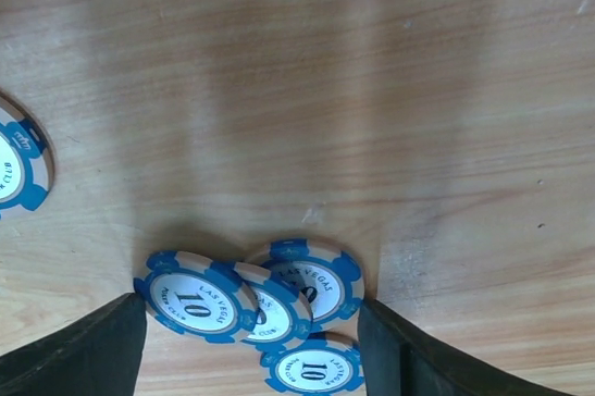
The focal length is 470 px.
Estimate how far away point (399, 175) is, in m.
0.115
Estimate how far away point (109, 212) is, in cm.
12.9
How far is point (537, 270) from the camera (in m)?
0.134
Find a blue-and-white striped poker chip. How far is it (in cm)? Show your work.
Location: (200, 301)
Edge pixels: (135, 278), (255, 314)
Size in pixels = √((255 − 135)² + (314 − 278)²) = 125 px
Physical size ≈ 3.8 cm
Distance from the camera = focal length × physical size / size in pixels = 470 × 3.8 / 125 = 14.3 cm
